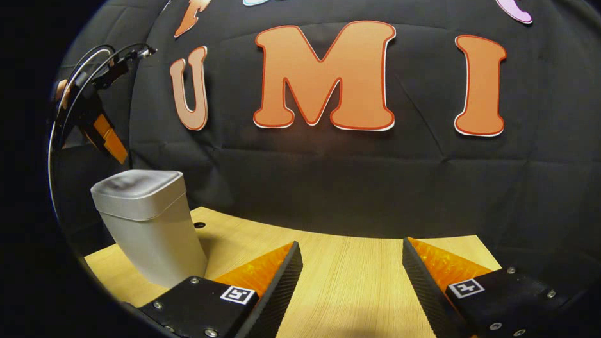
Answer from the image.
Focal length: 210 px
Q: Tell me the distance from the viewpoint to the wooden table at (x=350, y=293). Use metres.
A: 0.365 metres
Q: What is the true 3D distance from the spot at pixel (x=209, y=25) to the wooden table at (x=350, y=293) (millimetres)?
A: 964 millimetres
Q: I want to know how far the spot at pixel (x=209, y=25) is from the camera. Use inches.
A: 19.4 inches
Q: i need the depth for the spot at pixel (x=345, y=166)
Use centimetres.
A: 49.7 centimetres
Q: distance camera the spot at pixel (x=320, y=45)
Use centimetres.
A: 39.6 centimetres
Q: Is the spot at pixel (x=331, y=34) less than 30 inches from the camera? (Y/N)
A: Y
